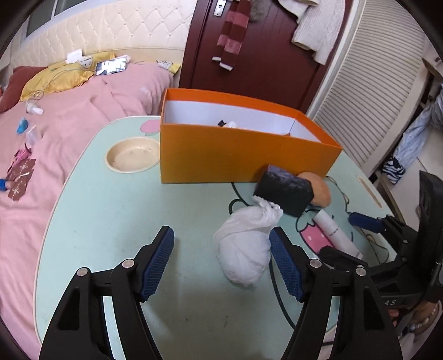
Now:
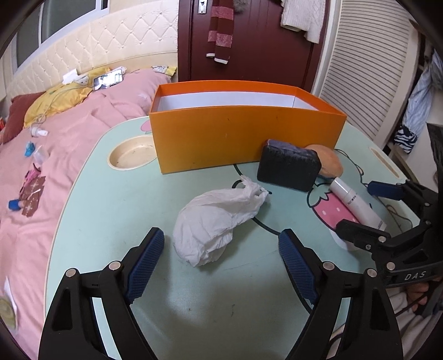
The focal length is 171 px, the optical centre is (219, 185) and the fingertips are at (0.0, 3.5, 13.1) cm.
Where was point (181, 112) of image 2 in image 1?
[192, 127]
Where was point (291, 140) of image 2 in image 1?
[288, 167]
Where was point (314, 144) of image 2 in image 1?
[308, 171]
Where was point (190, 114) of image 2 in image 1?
[200, 130]
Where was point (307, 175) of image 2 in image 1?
[299, 203]
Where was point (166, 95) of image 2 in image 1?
[172, 100]
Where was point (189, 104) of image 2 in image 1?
[194, 114]
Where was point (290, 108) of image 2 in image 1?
[293, 138]
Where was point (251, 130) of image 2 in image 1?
[255, 154]
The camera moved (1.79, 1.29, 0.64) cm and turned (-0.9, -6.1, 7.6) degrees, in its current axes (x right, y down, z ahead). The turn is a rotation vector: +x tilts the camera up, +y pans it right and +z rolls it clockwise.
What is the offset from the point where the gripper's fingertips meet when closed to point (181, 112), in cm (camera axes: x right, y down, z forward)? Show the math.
Match in image 1: (192, 127)
Lens distortion: too large to triangulate
Estimated depth ≈ 12.6 cm
Right of the camera ≈ -3.1 cm
Down from the camera ≈ -5.9 cm
From the fingertips = (right, down, depth) - fingertips = (-3.1, -5.9, 12.6) - (0.0, 3.5, 13.1) = (-3.1, -9.4, -0.5) cm
Would the fingertips close on that exact spot? no
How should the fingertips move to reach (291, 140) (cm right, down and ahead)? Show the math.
Match in image 1: (288, 167)
Lens distortion: too large to triangulate
Estimated depth ≈ 17.5 cm
Right of the camera ≈ 8.0 cm
Down from the camera ≈ -5.0 cm
From the fingertips = (right, down, depth) - fingertips = (8.0, -5.0, 17.5) - (0.0, 3.5, 13.1) = (8.0, -8.5, 4.4) cm
Would the fingertips close on that exact spot? no
